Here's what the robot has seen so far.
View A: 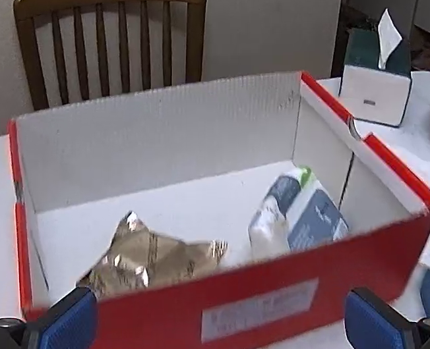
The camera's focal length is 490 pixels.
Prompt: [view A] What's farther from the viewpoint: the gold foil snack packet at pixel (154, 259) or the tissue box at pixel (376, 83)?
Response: the tissue box

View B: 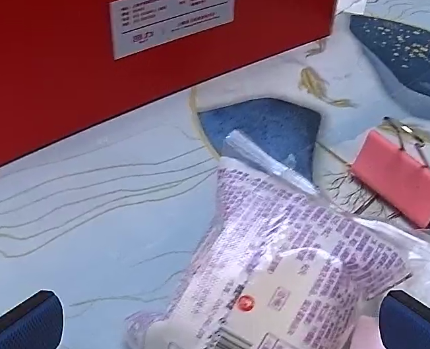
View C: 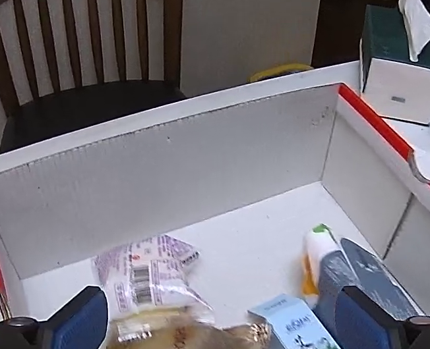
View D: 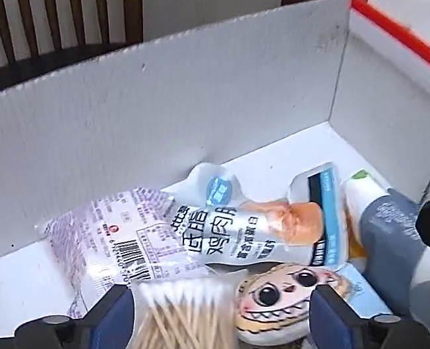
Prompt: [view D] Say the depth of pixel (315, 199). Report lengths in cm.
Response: 27.7 centimeters

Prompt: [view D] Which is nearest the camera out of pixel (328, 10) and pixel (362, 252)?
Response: pixel (362, 252)

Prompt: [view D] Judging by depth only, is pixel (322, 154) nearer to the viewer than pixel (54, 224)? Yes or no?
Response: no

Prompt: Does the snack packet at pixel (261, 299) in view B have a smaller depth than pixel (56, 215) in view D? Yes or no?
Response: yes

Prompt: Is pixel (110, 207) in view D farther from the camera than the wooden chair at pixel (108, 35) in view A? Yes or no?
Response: no

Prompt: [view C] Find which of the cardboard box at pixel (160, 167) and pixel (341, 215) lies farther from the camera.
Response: pixel (341, 215)

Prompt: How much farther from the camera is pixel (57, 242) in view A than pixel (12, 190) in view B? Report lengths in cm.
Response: 18.5 centimeters

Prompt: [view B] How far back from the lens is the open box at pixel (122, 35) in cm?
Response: 25.3 centimeters

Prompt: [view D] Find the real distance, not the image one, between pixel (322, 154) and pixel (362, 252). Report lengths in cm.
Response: 12.0 centimeters

